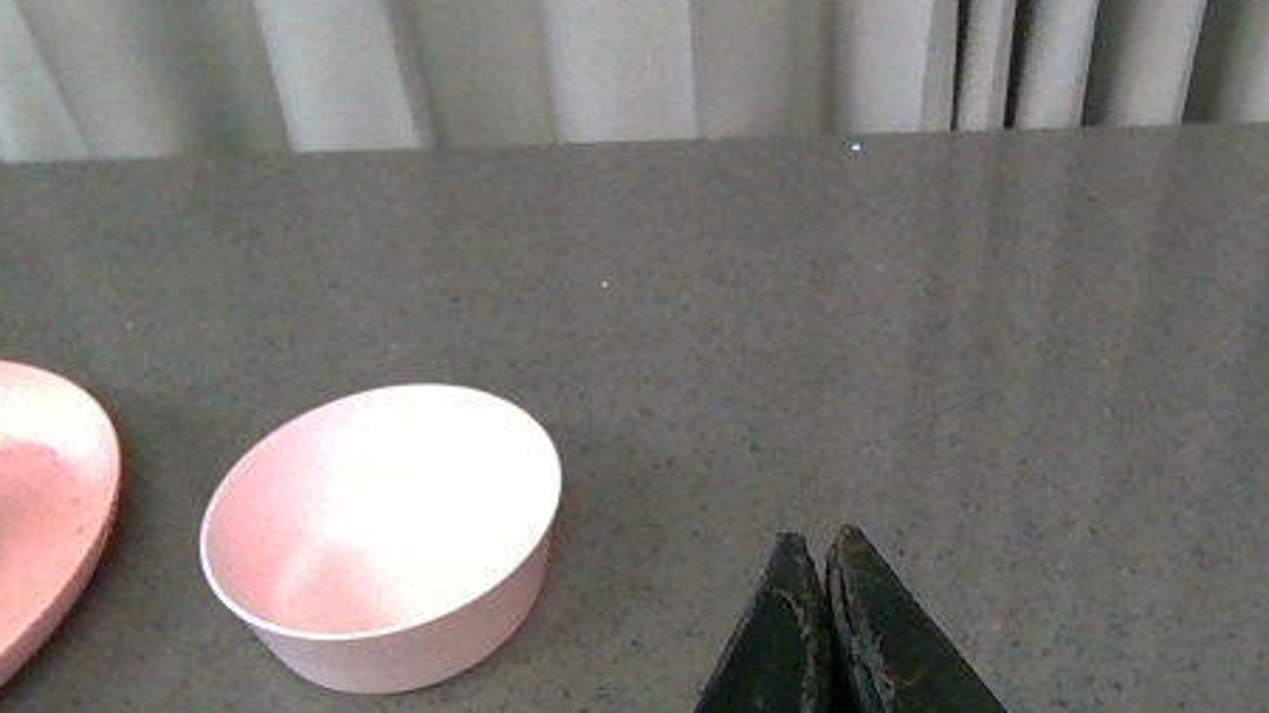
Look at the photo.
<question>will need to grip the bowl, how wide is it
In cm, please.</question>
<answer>About 12.2 centimeters</answer>
